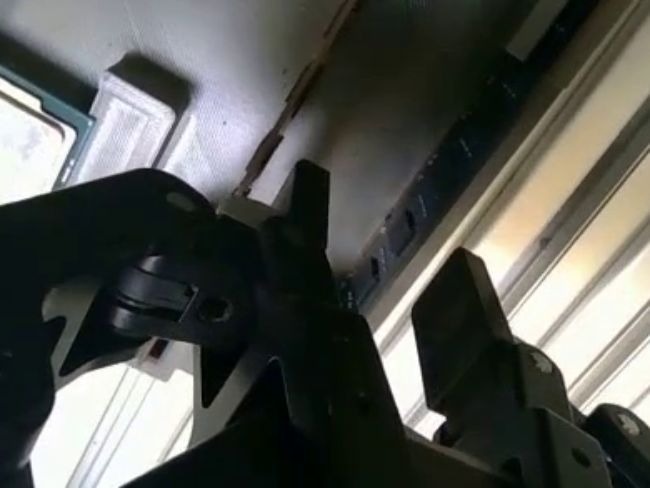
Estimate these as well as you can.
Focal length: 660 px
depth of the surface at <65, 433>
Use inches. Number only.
8.4
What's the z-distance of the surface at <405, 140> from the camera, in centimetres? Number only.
15.7
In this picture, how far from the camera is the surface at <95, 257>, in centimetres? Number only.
9.1
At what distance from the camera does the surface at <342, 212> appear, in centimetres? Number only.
16.6
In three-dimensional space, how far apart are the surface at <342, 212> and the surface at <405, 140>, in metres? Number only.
0.024
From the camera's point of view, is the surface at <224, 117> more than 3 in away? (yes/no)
Yes.
